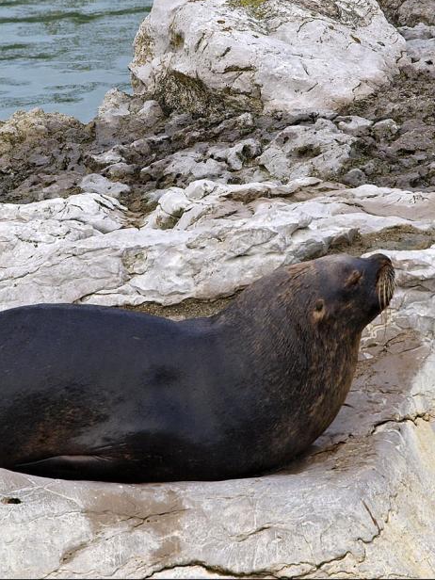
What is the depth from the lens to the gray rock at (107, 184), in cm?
1525.8
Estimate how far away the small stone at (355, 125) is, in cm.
1550.8
